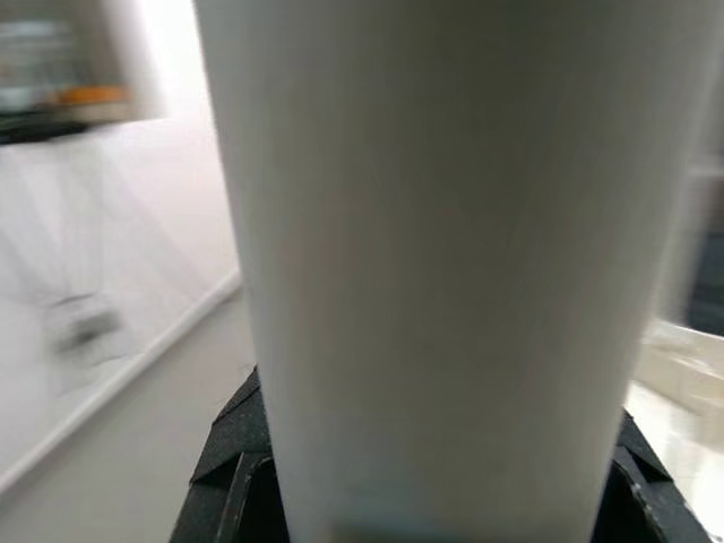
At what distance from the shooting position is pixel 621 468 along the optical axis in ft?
0.21

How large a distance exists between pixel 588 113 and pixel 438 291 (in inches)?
0.87

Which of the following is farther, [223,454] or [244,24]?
[223,454]

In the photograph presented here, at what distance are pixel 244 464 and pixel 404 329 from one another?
0.107 feet

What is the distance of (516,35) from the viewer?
4.0 centimetres

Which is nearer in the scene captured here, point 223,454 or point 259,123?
point 259,123

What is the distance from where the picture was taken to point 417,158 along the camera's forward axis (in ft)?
0.14

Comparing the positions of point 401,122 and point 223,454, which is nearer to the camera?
point 401,122

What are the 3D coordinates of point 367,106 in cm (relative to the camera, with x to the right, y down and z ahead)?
(0.0, -1.5, 4.3)

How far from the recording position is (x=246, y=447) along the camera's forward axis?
6.6 centimetres

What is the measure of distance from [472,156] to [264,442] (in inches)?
1.95

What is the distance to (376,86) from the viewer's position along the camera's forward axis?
0.139 feet

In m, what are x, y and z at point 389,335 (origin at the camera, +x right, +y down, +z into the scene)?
(0.003, 0.008, 0.051)

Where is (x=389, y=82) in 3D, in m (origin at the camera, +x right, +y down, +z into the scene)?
(0.002, -0.017, 0.042)

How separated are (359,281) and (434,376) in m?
0.01

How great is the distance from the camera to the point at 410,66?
0.04 metres

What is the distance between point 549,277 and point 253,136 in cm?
3.3

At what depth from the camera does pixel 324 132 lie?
0.04 m

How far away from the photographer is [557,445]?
0.06 metres

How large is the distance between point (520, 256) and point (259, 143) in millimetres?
29

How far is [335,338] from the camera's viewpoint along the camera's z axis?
52mm
